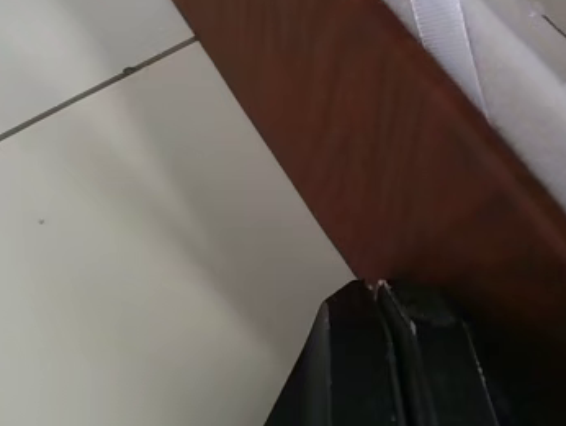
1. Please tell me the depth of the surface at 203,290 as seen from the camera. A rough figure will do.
It's roughly 13 cm from the lens.
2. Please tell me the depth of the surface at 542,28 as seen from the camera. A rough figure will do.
It's roughly 15 cm from the lens.
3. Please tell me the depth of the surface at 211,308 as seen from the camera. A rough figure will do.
It's roughly 12 cm from the lens.
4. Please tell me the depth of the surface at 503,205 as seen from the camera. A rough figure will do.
It's roughly 7 cm from the lens.
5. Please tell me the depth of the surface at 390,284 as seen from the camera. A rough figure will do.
It's roughly 8 cm from the lens.
